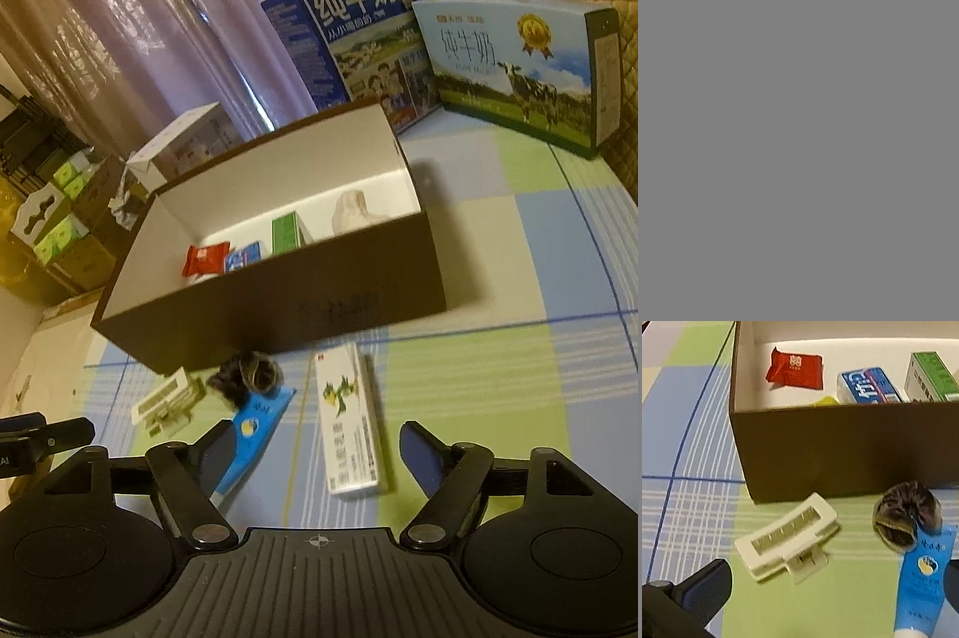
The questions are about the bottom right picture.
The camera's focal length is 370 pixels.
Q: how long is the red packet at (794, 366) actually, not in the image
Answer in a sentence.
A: Lengthwise, the red packet at (794, 366) comes in at around 6.1 centimeters.
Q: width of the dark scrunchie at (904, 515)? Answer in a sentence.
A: A gripper closing on the dark scrunchie at (904, 515) needs an opening of about 5.9 centimeters.
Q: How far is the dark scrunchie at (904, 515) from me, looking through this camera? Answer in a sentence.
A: The estimated depth of the dark scrunchie at (904, 515) from the camera is 29.5 centimeters.
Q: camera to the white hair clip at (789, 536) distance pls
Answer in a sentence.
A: In this image, the depth of the white hair clip at (789, 536) is roughly 29.1 centimeters.
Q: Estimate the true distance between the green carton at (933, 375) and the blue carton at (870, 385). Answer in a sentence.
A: The estimated distance from the blue carton at (870, 385) to the green carton at (933, 375) is 6.8 centimeters.
